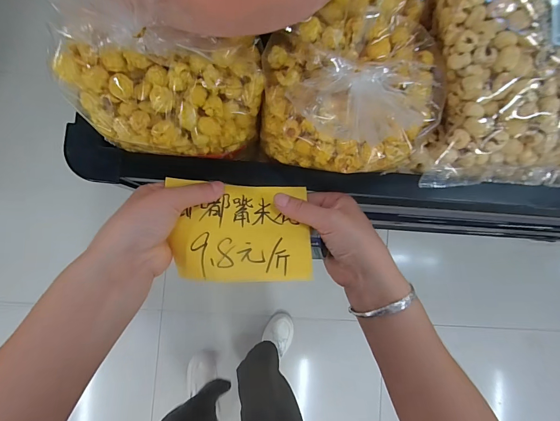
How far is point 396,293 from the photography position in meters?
0.286

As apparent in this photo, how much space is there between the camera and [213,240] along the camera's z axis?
0.291m

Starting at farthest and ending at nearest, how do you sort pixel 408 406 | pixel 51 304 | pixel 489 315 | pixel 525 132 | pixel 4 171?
pixel 489 315, pixel 4 171, pixel 408 406, pixel 525 132, pixel 51 304

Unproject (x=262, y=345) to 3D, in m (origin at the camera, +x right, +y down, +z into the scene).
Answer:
(-0.056, 0.431, 1.008)

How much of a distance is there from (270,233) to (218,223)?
5.0cm

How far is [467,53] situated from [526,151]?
0.336ft

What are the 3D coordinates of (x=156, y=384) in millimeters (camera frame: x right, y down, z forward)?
(-421, 594, 1076)

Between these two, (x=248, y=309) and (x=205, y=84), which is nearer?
(x=205, y=84)

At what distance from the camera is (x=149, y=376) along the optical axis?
108.1cm

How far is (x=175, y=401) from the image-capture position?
41.36 inches

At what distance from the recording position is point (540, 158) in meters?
0.297

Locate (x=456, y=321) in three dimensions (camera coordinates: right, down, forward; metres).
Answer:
(0.989, 0.620, 1.769)

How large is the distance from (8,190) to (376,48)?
5.235ft

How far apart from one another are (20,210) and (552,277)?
2.229 metres

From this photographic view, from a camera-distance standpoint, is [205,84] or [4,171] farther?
[4,171]

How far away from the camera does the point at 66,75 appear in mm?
245

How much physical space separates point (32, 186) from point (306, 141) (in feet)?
5.128

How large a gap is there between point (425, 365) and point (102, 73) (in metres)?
0.377

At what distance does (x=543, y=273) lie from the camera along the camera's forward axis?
1286 millimetres

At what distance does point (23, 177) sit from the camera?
1350 millimetres

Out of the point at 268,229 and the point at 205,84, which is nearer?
the point at 205,84

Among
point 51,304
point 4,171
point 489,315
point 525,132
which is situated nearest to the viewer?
point 51,304

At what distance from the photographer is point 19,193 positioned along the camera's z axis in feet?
4.438
